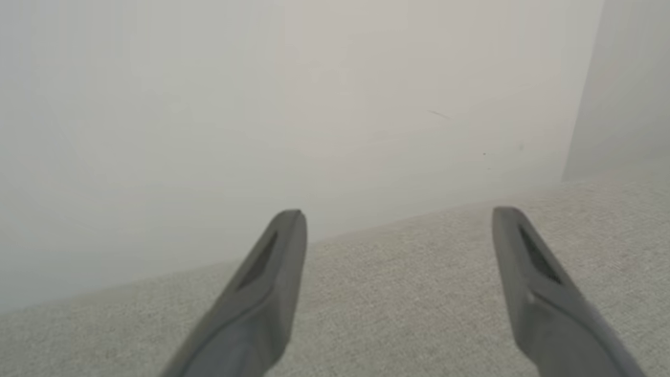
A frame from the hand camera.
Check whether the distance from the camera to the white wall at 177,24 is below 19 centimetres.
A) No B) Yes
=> A
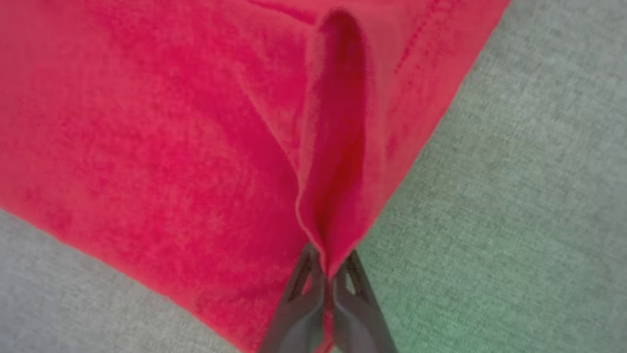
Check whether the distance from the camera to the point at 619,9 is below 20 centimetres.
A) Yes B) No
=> A
